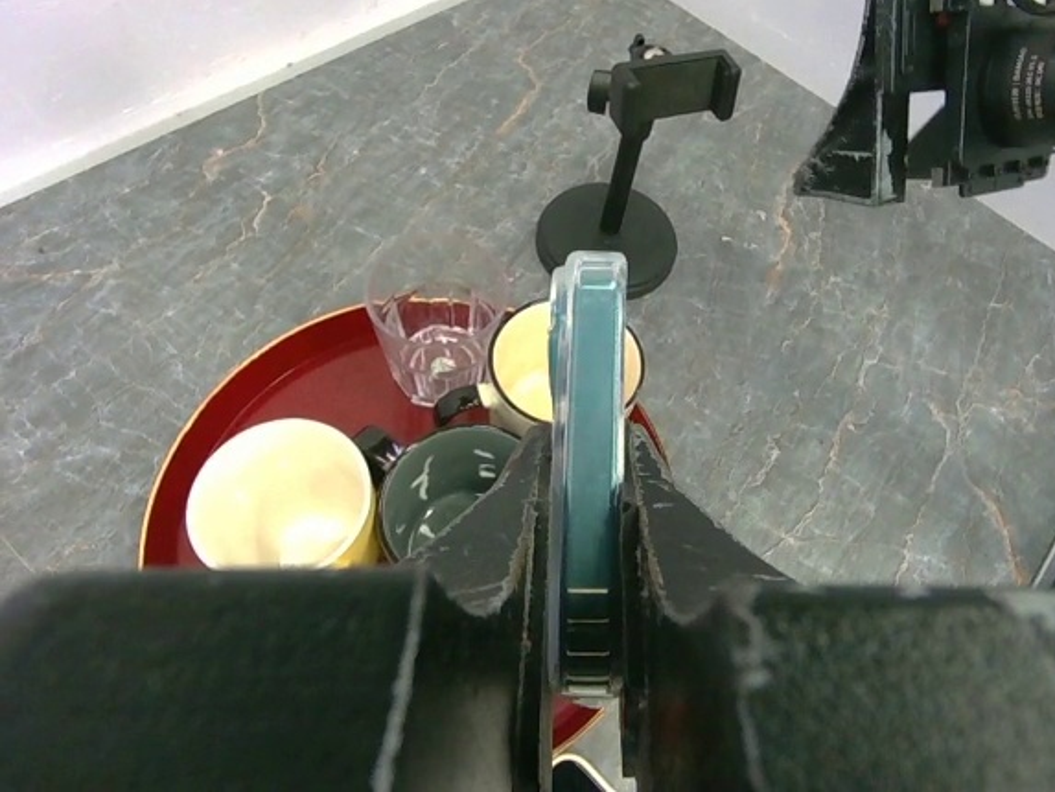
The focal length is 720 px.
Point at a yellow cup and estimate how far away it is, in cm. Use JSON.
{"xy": [277, 496], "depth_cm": 34.9}
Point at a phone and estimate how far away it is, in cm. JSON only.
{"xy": [593, 424], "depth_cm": 11.1}
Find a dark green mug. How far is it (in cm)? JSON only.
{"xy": [452, 479], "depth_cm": 40.6}
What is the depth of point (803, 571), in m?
0.459
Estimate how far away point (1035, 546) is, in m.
0.492
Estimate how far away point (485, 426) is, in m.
0.379
